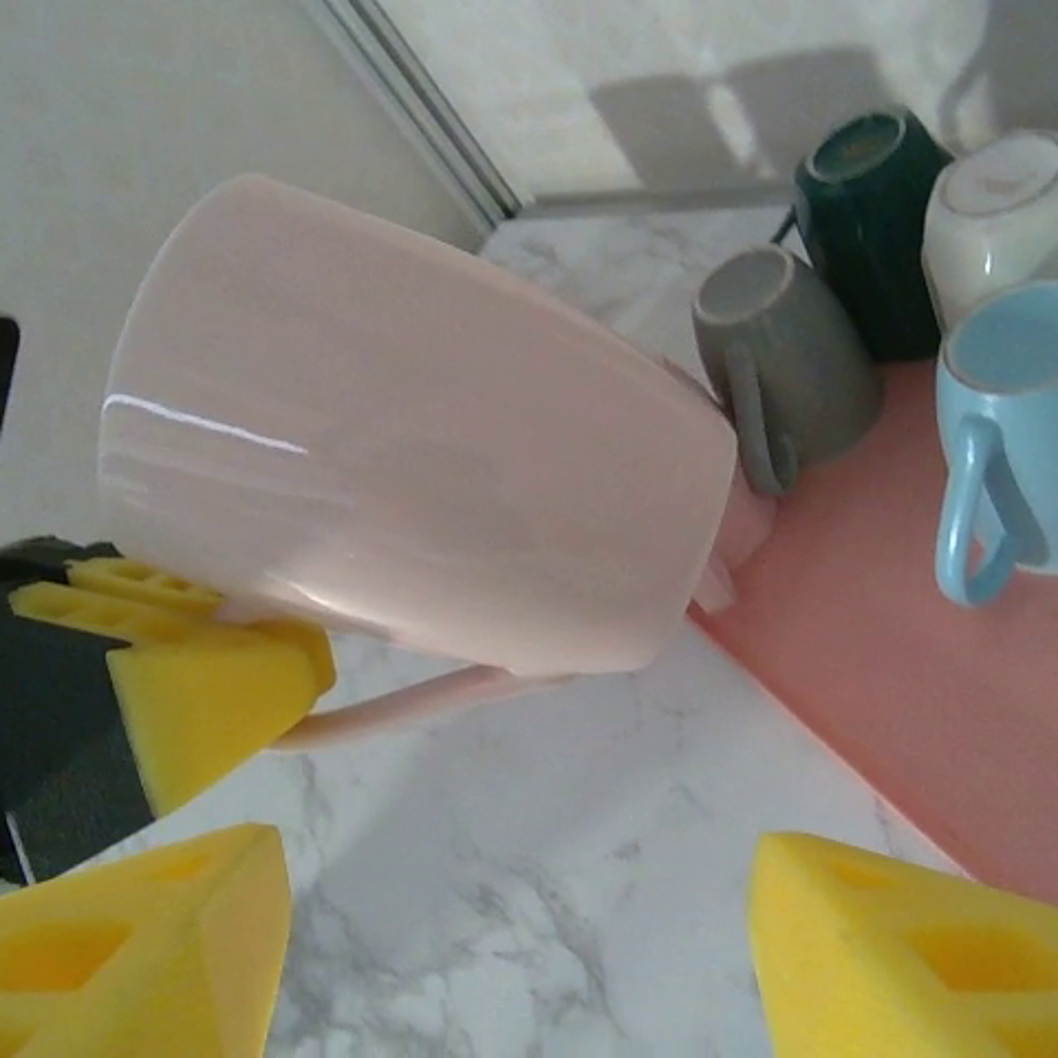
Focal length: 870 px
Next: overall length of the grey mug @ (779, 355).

~11.6 cm.

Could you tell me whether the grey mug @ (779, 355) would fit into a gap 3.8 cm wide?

No.

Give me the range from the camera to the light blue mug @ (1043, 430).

~31.0 cm.

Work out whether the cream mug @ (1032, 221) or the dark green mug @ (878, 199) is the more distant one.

The dark green mug.

